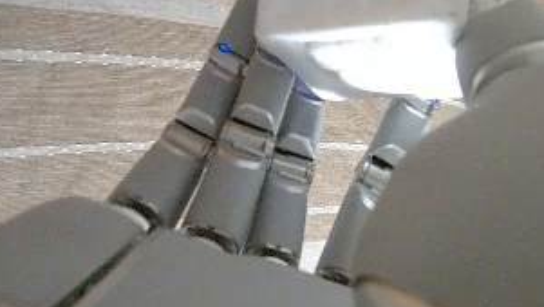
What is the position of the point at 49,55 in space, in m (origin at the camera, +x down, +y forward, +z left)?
(-0.111, 0.526, 0.268)

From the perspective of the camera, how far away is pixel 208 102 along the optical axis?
0.396 ft

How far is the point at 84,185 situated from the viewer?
554mm

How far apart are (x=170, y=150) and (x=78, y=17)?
497mm

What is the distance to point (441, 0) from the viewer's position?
0.273 ft

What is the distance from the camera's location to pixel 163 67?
581 millimetres

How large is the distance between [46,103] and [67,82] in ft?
0.115

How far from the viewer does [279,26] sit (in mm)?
102

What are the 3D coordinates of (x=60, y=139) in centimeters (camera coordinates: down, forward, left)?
(-1.5, 53.9, 26.3)

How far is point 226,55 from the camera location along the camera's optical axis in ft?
0.410

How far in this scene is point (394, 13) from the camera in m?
0.086

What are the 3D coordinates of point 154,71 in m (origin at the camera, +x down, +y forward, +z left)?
(-0.104, 0.577, 0.158)

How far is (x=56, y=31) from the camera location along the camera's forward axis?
52.6 cm

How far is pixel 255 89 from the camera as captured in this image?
0.119 m
